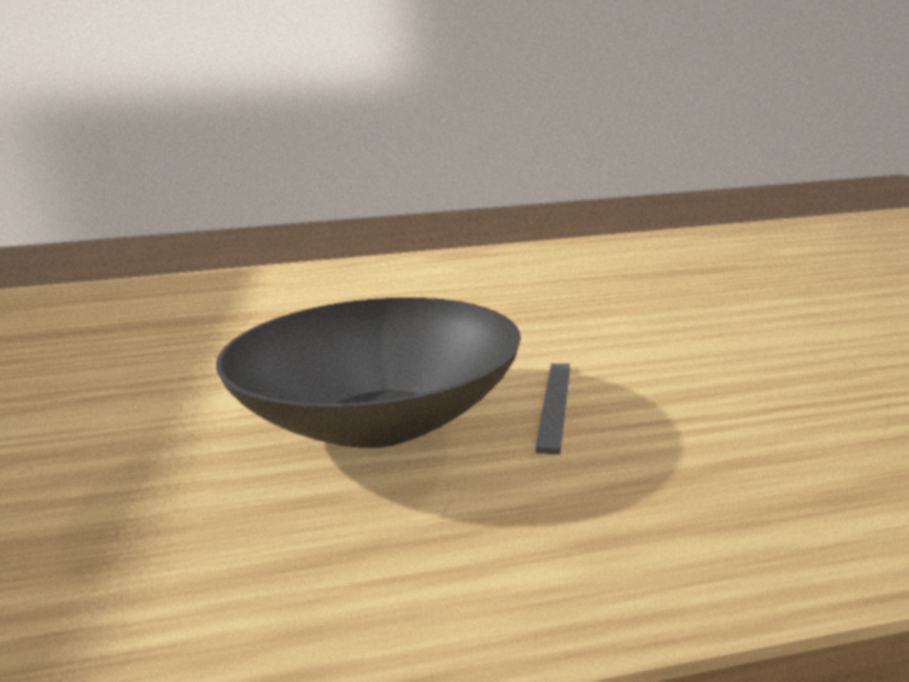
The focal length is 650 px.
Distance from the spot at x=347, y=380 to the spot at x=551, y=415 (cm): 10.5 centimeters
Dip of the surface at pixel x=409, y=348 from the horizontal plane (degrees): 41 deg
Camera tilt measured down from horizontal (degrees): 20 deg
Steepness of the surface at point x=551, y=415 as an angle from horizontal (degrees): 0 deg
